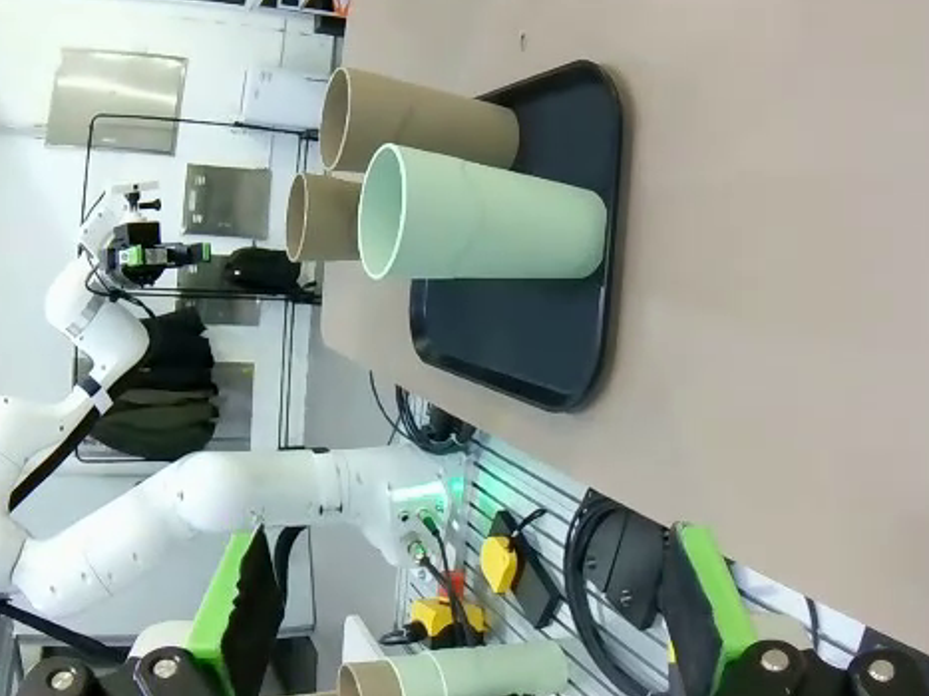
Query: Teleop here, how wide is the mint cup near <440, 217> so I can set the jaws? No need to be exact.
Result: 7 cm
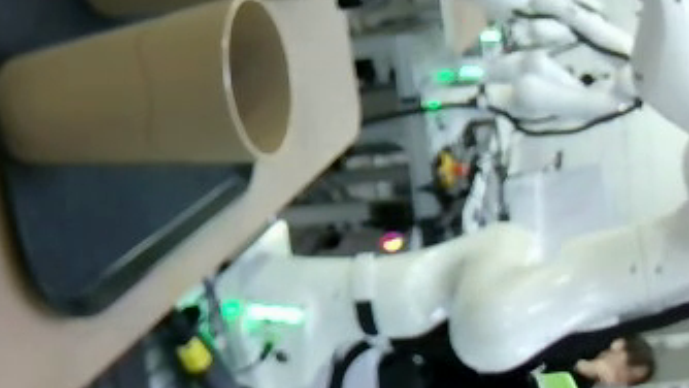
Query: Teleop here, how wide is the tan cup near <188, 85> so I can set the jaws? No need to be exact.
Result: 7 cm
